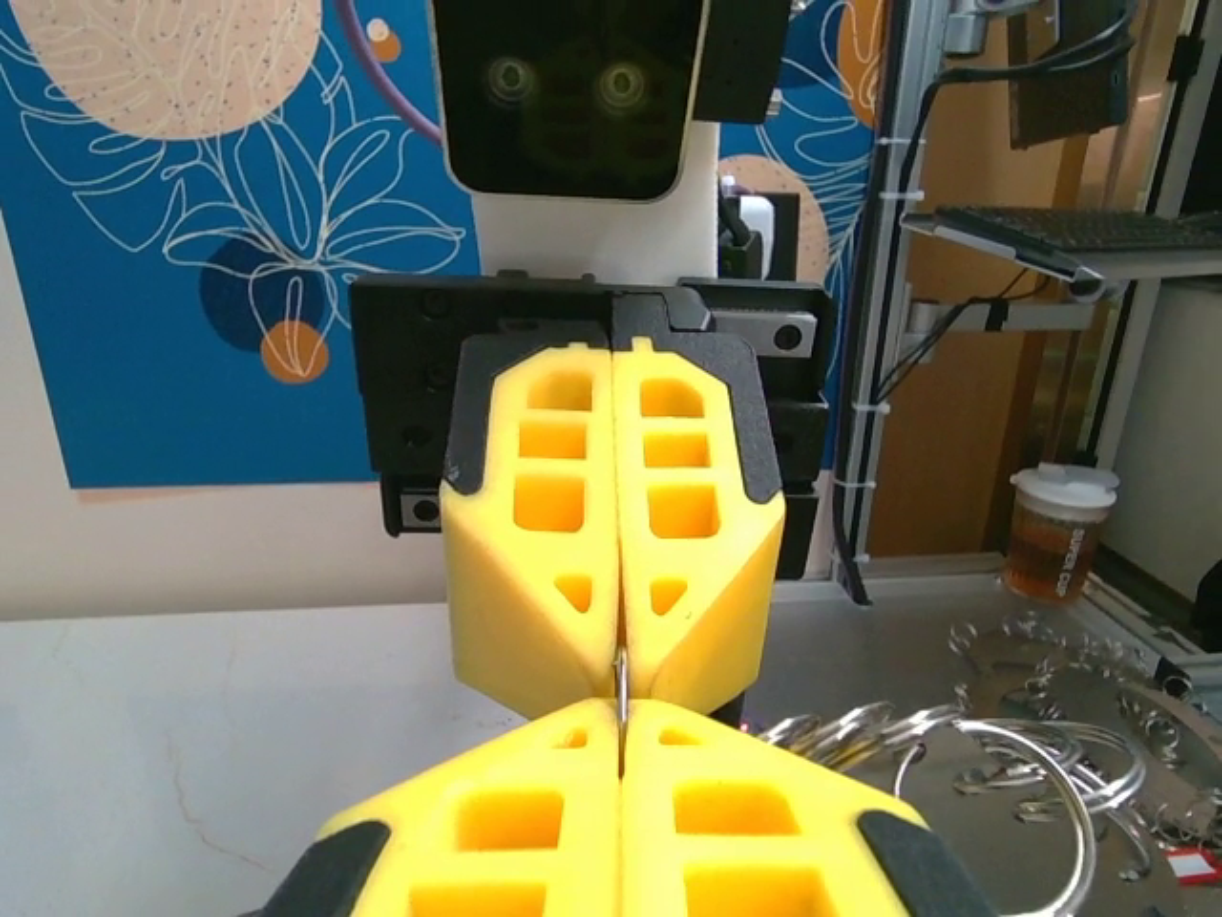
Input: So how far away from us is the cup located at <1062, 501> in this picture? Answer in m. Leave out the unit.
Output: 0.75
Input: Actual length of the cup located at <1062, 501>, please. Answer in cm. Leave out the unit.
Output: 15
